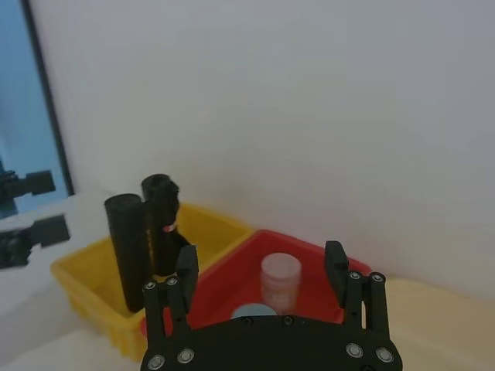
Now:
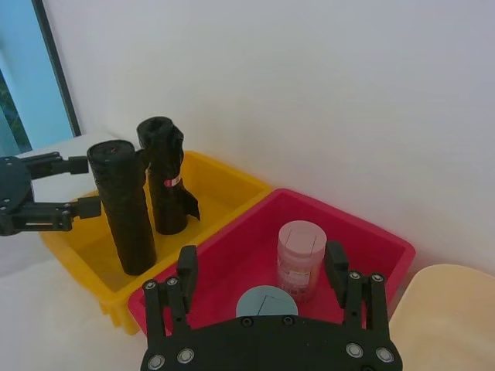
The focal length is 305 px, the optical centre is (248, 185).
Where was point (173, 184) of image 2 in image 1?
[170, 229]
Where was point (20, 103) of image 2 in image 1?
[11, 166]
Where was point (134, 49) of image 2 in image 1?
[131, 119]
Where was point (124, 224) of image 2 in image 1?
[131, 264]
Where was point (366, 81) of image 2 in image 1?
[320, 141]
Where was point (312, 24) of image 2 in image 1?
[276, 100]
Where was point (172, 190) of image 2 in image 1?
[169, 235]
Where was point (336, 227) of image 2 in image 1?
[309, 258]
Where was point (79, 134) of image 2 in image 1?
[73, 192]
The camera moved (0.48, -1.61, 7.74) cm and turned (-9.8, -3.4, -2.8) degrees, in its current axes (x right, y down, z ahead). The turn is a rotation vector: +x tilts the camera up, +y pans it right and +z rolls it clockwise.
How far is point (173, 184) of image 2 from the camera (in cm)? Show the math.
In image 1: (170, 229)
Lens distortion: small
Corrected for the turn = (170, 229) rotated by (9.8, 3.4, 2.8) degrees = (189, 173)
Disparity in x = 189 − 173 = 16 px
Pixels from centre = 189 − 248 = -59 px
Depth = (focal length × move right − pixels from centre × move ahead) / disparity = (305 × 0.48 − (-59) × 7.74) / 16 = (146.4 − (-456.66)) / 16 = 603.06 / 16 = 37.7 cm
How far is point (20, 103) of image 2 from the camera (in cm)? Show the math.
In image 1: (11, 166)
Lens distortion: small
Corrected for the turn = (11, 166) rotated by (9.8, 3.4, 2.8) degrees = (35, 103)
Disparity in x = 35 − 20 = 15 px
Pixels from centre = 35 − 248 = -213 px
Depth = (focal length × move right − pixels from centre × move ahead) / disparity = (305 × 0.48 − (-213) × 7.74) / 15 = (146.4 − (-1648.62)) / 15 = 1795.02 / 15 = 119.7 cm
